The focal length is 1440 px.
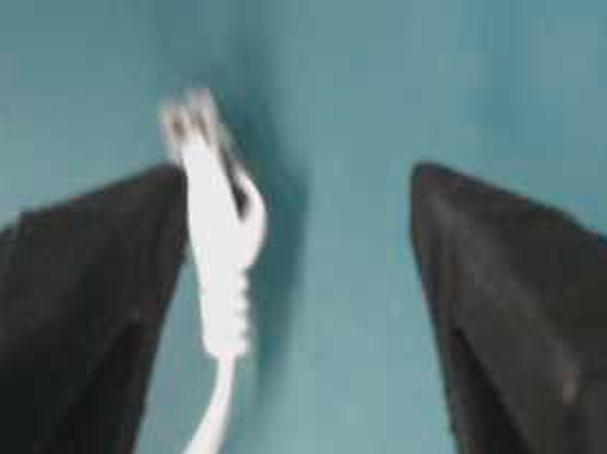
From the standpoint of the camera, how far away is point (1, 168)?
230 millimetres

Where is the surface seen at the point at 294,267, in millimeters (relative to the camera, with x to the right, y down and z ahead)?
(-1, 6, 224)

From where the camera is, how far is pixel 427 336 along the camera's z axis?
22.2cm

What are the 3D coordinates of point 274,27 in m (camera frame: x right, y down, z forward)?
(-0.004, -0.031, 0.220)

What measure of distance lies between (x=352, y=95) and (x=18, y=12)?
5.5 centimetres

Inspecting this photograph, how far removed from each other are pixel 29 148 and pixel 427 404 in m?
0.07

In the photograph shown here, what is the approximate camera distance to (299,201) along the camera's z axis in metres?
0.22

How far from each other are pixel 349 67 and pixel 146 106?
0.107ft

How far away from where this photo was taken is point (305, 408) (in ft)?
0.74

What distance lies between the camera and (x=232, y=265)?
0.22 m

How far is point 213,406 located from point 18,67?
62mm

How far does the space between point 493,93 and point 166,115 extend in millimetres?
50

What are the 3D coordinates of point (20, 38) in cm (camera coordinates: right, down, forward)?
(-4.5, -3.0, 22.7)

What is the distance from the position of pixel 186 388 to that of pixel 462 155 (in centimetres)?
5.8

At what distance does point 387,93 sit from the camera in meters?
0.22

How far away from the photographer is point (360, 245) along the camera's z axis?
0.22m

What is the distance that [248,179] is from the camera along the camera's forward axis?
0.22 m

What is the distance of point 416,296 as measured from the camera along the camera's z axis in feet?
0.72
